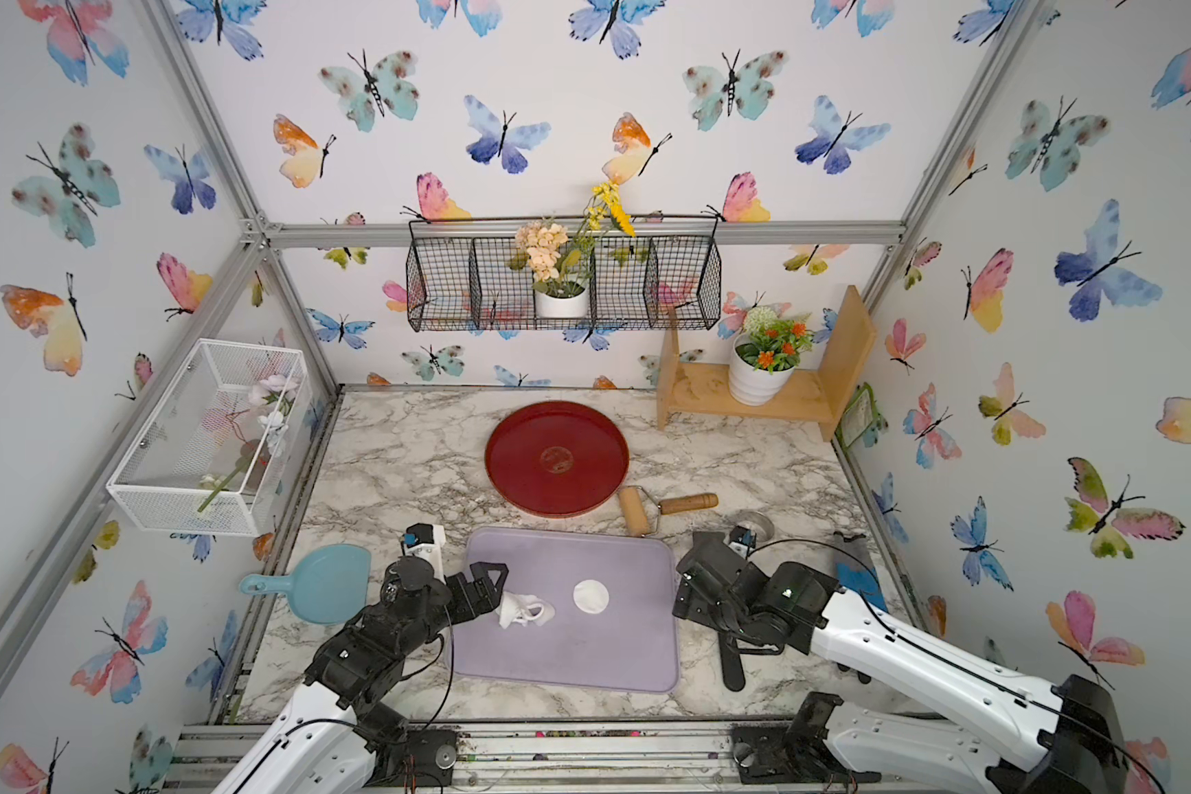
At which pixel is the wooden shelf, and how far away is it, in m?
(703, 391), 1.130 m
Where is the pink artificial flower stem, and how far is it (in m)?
(274, 426), 0.717 m
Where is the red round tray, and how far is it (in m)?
(554, 458), 1.105 m
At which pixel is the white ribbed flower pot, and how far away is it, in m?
(749, 386), 1.059 m
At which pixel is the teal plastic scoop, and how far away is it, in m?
(324, 584), 0.921 m
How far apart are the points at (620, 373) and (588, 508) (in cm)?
38.4
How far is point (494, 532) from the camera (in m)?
0.994
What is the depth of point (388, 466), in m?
1.097
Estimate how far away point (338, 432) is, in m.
1.158
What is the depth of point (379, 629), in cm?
59.7
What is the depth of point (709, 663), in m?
0.845
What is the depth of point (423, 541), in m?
0.713
